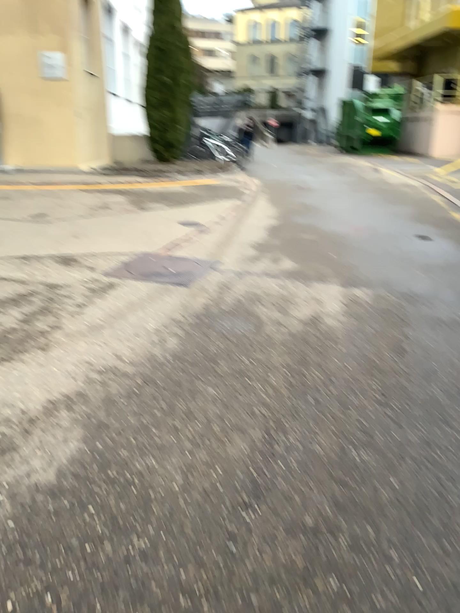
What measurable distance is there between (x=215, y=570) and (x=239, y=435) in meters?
0.72

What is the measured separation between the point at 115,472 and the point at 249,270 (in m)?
2.90

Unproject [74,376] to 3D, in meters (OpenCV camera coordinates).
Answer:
(-0.84, 0.41, 2.75)

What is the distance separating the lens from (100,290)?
13.3 ft

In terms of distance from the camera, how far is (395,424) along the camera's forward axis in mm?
2402

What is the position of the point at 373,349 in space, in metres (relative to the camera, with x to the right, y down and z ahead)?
(0.90, 0.31, 3.16)

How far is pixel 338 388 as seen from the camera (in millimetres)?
2699

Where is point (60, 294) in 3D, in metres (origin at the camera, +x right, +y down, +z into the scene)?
(-1.30, -0.04, 3.90)

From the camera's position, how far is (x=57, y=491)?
192 cm

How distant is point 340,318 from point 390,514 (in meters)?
1.91

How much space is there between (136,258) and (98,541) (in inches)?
137

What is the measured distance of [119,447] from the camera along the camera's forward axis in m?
2.17

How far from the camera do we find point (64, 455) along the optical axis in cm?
212

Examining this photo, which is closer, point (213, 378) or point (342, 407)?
point (342, 407)

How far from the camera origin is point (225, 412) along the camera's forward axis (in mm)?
2443

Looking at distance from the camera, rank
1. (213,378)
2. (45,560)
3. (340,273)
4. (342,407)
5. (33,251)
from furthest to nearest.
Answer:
1. (33,251)
2. (340,273)
3. (213,378)
4. (342,407)
5. (45,560)

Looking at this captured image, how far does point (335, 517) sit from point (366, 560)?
21 cm

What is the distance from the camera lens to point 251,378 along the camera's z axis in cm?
277

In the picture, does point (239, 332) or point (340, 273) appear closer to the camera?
point (239, 332)

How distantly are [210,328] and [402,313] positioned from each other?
145 cm

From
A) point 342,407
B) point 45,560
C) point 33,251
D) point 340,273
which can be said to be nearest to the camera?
point 45,560

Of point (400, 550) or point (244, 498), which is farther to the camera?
point (244, 498)

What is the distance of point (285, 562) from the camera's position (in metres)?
1.62
